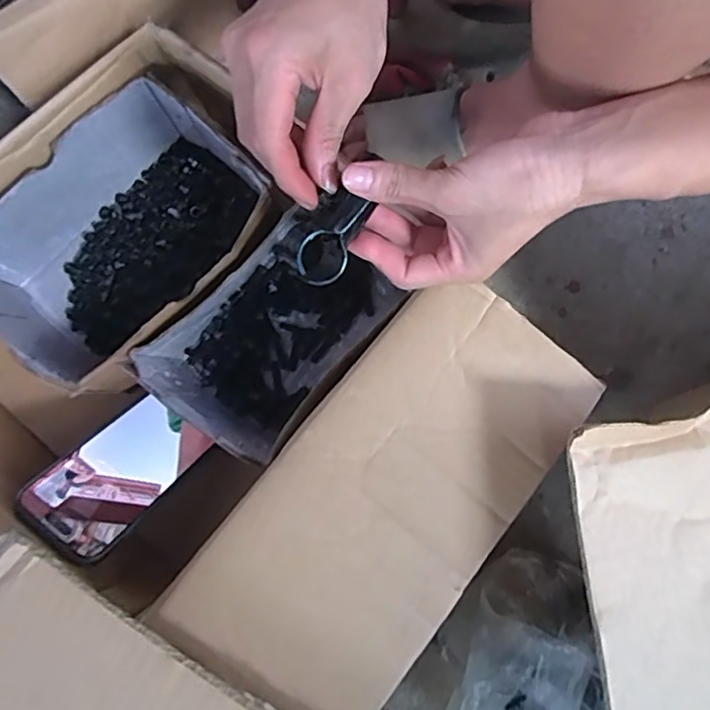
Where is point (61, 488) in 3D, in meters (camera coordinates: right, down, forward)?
(-0.194, 0.085, 0.441)

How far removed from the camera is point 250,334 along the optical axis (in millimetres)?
523

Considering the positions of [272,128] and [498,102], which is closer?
[272,128]

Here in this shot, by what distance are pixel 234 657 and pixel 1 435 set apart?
251 millimetres

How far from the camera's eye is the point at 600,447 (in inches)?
13.16

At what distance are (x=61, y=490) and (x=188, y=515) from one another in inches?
3.47

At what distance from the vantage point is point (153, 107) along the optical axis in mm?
490

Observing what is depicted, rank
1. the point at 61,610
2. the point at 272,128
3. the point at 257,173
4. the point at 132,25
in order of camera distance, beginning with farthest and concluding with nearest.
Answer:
1. the point at 132,25
2. the point at 257,173
3. the point at 61,610
4. the point at 272,128

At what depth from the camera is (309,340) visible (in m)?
0.522

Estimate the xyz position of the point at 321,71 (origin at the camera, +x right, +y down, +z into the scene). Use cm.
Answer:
(-1.7, -14.9, 29.8)

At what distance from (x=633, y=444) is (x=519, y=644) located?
0.170 metres

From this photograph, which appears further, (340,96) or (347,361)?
(347,361)

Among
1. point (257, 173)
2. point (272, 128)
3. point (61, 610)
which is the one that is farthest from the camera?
point (257, 173)

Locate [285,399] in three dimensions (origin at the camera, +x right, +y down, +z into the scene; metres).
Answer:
(-0.055, 0.033, 0.517)

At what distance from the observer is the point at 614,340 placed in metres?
0.523

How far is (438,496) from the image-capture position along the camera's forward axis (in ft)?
1.262

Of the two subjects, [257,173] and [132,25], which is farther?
[132,25]

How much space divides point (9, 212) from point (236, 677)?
1.154 feet

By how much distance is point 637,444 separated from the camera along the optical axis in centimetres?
34.3

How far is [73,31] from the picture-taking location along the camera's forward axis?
0.465m

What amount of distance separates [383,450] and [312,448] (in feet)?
0.142

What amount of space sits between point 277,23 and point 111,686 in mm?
354

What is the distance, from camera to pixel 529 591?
49.5 centimetres
